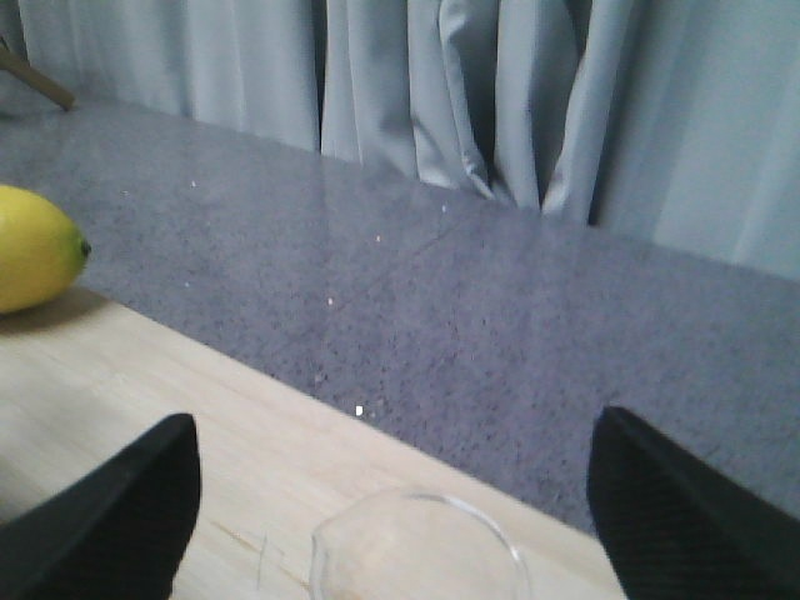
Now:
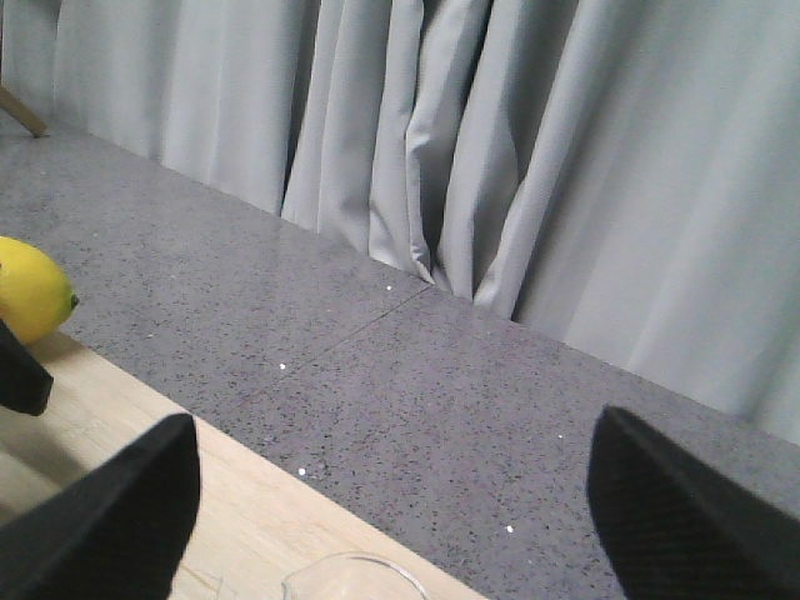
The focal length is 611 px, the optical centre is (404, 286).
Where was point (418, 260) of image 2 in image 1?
[472, 173]
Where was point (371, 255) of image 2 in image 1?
[422, 178]
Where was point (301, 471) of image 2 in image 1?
[358, 410]
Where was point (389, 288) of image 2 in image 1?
[444, 208]
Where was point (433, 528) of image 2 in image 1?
[517, 460]
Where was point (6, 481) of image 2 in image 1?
[22, 450]
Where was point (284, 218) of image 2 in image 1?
[324, 153]
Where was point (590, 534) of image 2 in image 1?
[714, 450]
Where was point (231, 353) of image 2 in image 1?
[274, 293]
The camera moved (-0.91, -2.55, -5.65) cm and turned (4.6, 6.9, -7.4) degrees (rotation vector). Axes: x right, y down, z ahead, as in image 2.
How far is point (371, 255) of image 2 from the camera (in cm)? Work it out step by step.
In image 1: (422, 178)
Lens distortion: small
Without the rotation = (422, 178) rotated by (-4.6, -6.9, 7.4) degrees = (359, 226)
Shift in y = 226 − 255 = -29 px
Pixels from centre = 226 − 286 = -60 px
Depth = (focal length × move down − pixels from centre × move ahead) / shift = (611 × (-2.55) − (-60) × (-5.65)) / (-29) = (-1558.05 − 339) / (-29) = -1897.05 / (-29) = 65.4 cm
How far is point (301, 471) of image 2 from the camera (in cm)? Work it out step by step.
In image 1: (358, 410)
Lens distortion: small
Without the rotation = (358, 410) rotated by (-4.6, -6.9, 7.4) degrees = (262, 453)
Shift in x = 262 − 301 = -39 px
Pixels from centre = 262 − 404 = -142 px
Depth = (focal length × move right − pixels from centre × move ahead) / shift = (611 × (-0.91) − (-142) × (-5.65)) / (-39) = (-556.01 − 802.3) / (-39) = -1358.31 / (-39) = 34.8 cm
